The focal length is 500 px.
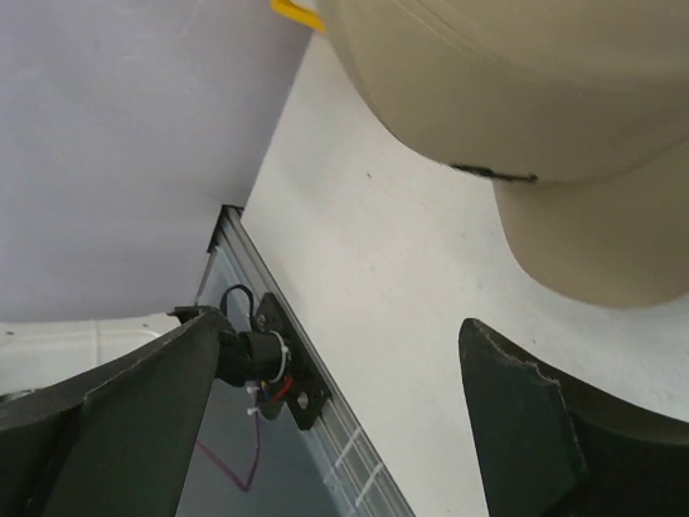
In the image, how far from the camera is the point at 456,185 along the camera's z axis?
1.470 ft

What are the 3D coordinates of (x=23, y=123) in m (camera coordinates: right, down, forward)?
(-0.416, -0.175, 0.651)

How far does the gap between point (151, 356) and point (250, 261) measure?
674mm

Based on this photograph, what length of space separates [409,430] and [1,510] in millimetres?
430

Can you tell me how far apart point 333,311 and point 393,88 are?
0.417 metres

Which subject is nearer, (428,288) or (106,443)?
(106,443)

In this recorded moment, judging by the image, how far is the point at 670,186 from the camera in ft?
0.658

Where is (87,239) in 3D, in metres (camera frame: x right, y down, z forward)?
(-0.398, -0.029, 0.772)

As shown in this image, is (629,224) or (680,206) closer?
(680,206)

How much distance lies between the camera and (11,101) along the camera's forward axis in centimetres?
63.2

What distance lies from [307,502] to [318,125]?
47.3 centimetres

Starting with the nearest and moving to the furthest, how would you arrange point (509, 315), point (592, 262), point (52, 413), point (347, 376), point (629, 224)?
point (52, 413), point (629, 224), point (592, 262), point (509, 315), point (347, 376)

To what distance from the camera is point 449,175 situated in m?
0.457

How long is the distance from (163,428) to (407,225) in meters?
0.406

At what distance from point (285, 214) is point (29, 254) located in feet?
1.296

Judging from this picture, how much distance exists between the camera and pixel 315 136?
661mm

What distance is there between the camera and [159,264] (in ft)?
2.810

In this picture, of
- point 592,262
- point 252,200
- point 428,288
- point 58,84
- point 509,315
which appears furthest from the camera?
point 252,200

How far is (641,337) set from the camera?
0.304 m

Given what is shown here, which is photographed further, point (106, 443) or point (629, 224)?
point (629, 224)

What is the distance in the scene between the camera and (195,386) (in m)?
0.131

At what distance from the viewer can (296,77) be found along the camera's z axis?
0.726 meters

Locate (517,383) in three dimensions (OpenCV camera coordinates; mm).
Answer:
(35, 25, 97)
